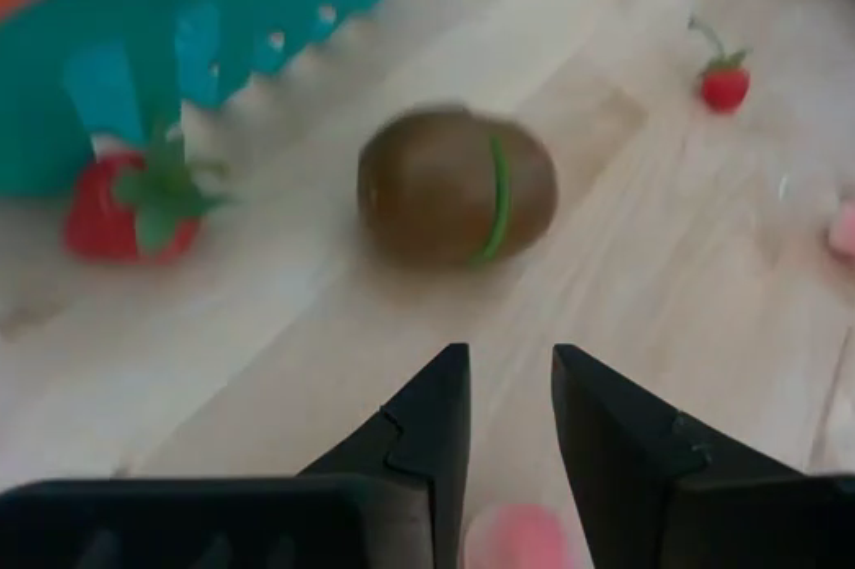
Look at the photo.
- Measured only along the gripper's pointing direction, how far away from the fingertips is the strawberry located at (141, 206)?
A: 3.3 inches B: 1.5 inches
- B
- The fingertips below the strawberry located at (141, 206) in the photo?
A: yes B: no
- A
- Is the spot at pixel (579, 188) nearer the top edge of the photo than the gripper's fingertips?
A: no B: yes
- B
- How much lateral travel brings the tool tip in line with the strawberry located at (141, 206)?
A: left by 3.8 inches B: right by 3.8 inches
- A
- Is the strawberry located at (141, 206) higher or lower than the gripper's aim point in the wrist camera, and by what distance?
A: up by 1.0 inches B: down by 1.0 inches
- A
